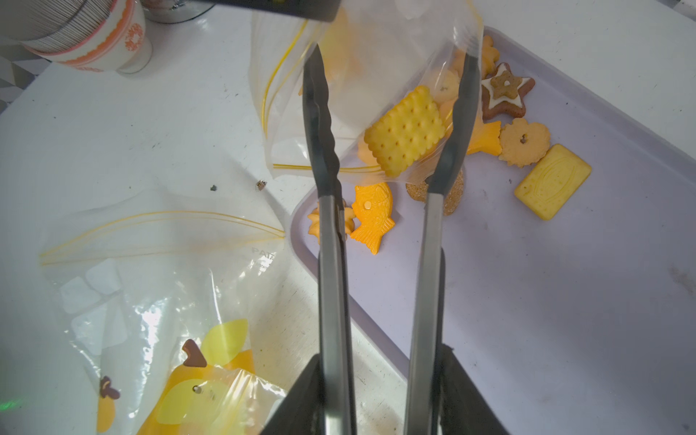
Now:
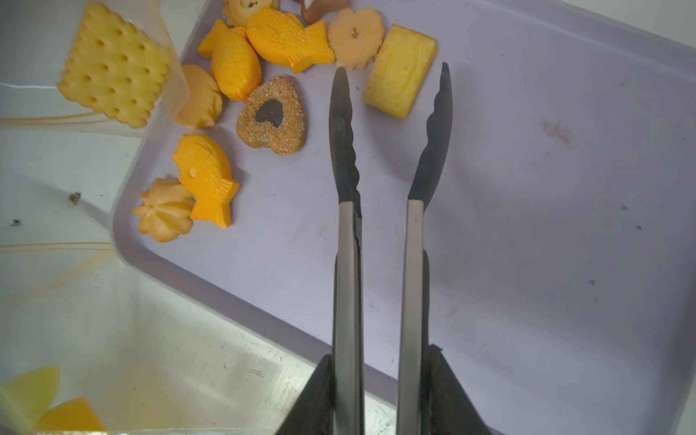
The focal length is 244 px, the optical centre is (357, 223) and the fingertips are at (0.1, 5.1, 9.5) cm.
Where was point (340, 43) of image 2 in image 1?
[508, 143]
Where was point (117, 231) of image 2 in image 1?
[293, 227]
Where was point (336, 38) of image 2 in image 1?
[506, 138]
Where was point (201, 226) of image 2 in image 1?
[356, 246]
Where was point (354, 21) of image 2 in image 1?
[525, 130]
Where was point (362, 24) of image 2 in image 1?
[532, 134]
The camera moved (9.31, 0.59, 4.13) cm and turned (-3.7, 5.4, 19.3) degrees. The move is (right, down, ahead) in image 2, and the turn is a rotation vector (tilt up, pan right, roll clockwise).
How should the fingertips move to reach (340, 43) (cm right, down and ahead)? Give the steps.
Match in image 1: (508, 143)
Lens distortion: small
With the camera's turn undone = (508, 143) rotated by (3.7, -5.4, -19.3) degrees = (446, 88)
Shift in x = 446 - 340 = 106 px
Pixels from centre = 446 - 357 = 89 px
Depth = (focal length * move right - pixels from centre * move ahead) / shift = (244 * 9.31 - 89 * 4.13) / 106 = (2271.64 - 367.57) / 106 = 1904.07 / 106 = 18.0 cm
Right of the camera: about -1.3 cm
Down from the camera: about -12.4 cm
From the fingertips = (right, down, depth) - fingertips = (-1.3, -12.4, 18.0) - (0.1, 5.1, 9.5) = (-1.4, -17.5, 8.5) cm
Would closing now pinch that exact spot? no
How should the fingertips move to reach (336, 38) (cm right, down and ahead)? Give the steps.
Match in image 1: (506, 138)
Lens distortion: small
With the camera's turn undone = (506, 138) rotated by (3.7, -5.4, -19.3) degrees = (443, 84)
Shift in x = 443 - 336 = 107 px
Pixels from centre = 443 - 357 = 86 px
Depth = (focal length * move right - pixels from centre * move ahead) / shift = (244 * 9.31 - 86 * 4.13) / 107 = (2271.64 - 355.18) / 107 = 1916.46 / 107 = 17.9 cm
Right of the camera: about -1.6 cm
Down from the camera: about -12.7 cm
From the fingertips = (right, down, depth) - fingertips = (-1.6, -12.7, 17.9) - (0.1, 5.1, 9.5) = (-1.7, -17.8, 8.4) cm
Would closing now pinch that exact spot? no
